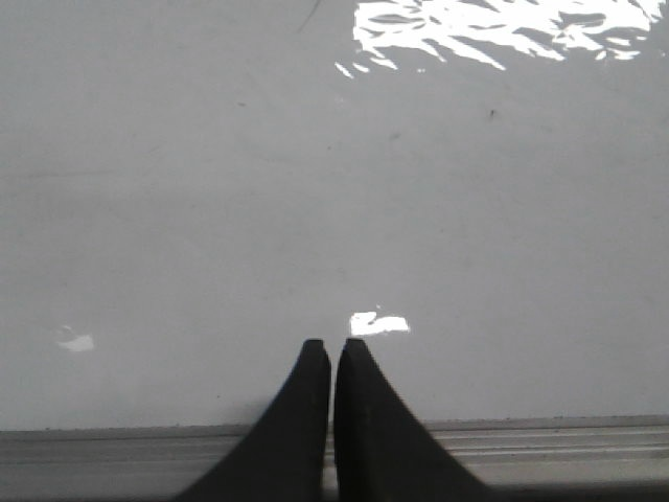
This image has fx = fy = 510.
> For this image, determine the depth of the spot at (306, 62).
158 mm
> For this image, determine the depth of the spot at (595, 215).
153 mm
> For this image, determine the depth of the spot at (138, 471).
139 mm
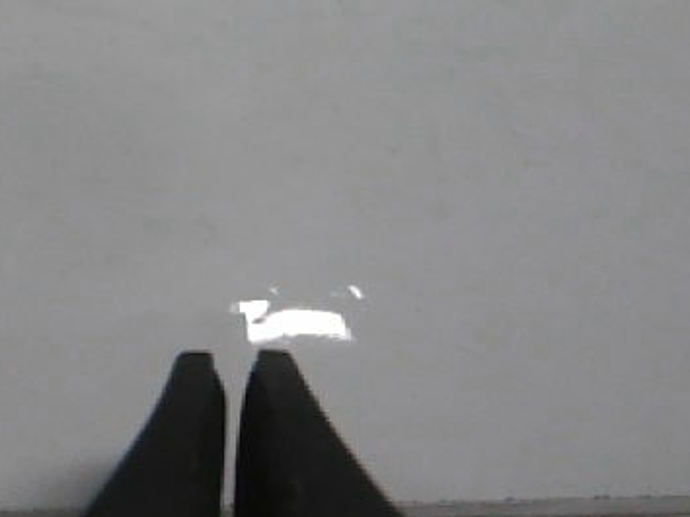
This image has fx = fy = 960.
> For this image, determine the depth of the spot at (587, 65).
157 mm
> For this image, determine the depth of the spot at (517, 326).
155 mm
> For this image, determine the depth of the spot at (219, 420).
97 mm
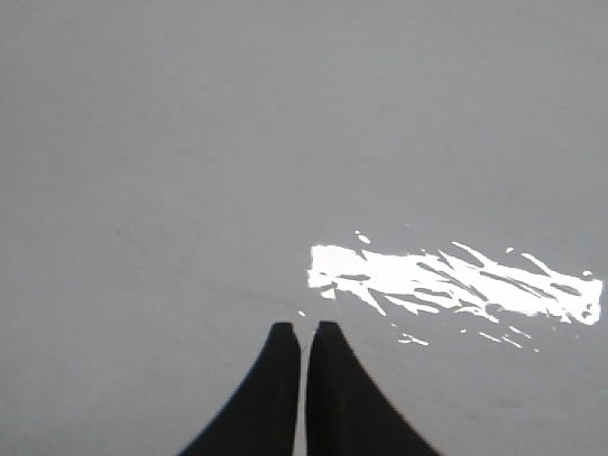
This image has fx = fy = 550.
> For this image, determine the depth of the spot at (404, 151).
255 mm
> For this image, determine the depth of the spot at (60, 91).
243 mm
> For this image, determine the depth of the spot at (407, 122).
262 mm
